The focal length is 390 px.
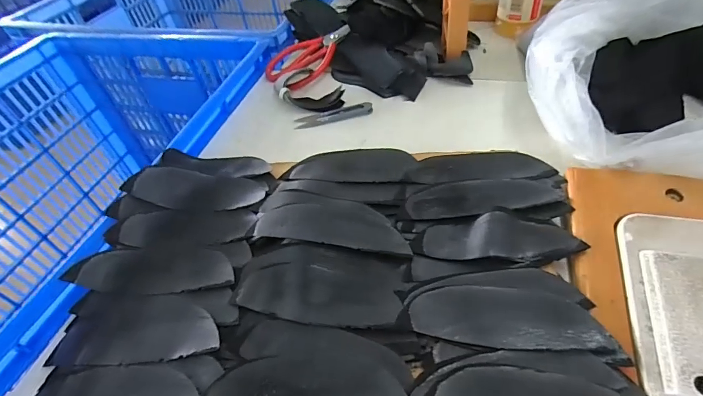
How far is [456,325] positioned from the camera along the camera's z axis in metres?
0.289

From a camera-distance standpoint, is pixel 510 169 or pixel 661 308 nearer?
pixel 661 308

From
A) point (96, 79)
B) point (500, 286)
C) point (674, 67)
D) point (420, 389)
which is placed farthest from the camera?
point (96, 79)

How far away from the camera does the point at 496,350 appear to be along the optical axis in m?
0.277

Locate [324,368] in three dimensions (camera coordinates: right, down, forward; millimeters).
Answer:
(-19, 122, 284)

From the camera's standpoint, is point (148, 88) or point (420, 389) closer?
point (420, 389)

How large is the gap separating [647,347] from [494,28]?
521 mm

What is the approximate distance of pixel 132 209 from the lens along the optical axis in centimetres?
39.9

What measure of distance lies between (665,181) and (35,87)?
97.2 centimetres

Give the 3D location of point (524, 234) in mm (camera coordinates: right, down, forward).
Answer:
(145, 30, 322)

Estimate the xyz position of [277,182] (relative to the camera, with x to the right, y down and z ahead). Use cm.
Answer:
(-7.9, -1.7, 42.2)

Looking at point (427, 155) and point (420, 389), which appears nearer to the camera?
point (420, 389)

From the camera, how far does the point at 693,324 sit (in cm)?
25.6

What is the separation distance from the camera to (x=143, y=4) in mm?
1136

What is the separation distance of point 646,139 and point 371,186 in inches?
10.17

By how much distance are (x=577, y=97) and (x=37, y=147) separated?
2.935 ft

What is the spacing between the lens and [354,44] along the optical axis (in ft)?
1.871

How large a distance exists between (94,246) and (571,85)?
0.469 metres

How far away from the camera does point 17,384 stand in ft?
1.064

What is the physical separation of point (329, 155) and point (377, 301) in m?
0.199

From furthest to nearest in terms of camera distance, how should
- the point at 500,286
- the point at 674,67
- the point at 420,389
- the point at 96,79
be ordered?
the point at 96,79, the point at 674,67, the point at 500,286, the point at 420,389

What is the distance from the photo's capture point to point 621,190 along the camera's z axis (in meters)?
0.334

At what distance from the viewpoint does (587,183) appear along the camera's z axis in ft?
1.135
